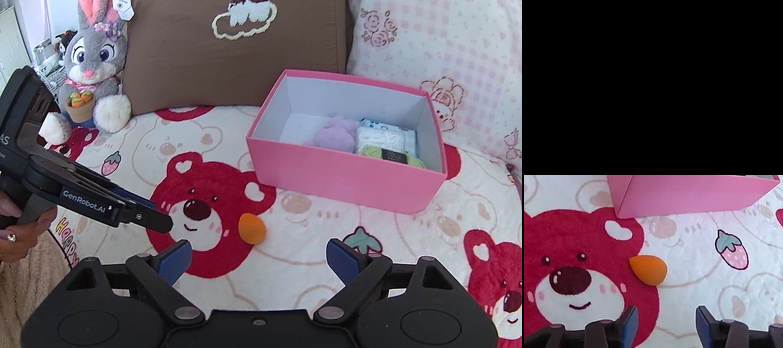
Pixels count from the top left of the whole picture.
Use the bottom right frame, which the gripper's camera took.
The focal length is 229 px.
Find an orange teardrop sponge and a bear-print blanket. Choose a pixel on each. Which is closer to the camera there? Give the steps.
Orange teardrop sponge: pixel (648, 270), depth ≈ 30.4 cm
Bear-print blanket: pixel (723, 295), depth ≈ 35.5 cm
Depths: 30.4 < 35.5
Closer to the camera: orange teardrop sponge
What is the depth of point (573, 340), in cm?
8.8
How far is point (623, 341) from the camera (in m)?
0.097
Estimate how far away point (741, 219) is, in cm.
44.0
